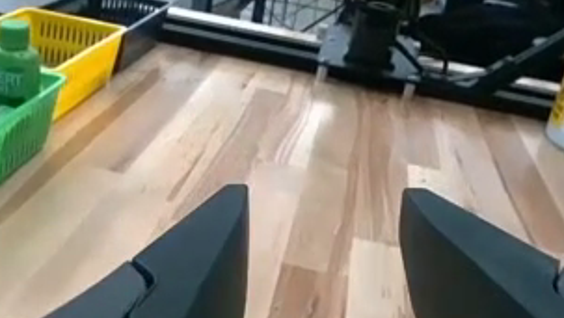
Which sits further from the lens, point (443, 136) or point (270, 157)?
Answer: Comparing point (270, 157) with point (443, 136), the object at greater depth is point (443, 136).
Distance of point (36, 300) from the lens, in cm?
Answer: From the lens, point (36, 300) is about 32.8cm away.
Quick one: depth of point (2, 296), in cm?
Answer: From where the picture was taken, point (2, 296) is about 32.7cm away.
Compute the depth of point (509, 279) in camera coordinates. Report lengths in cm.
Answer: Point (509, 279) sits 7.2cm from the camera.
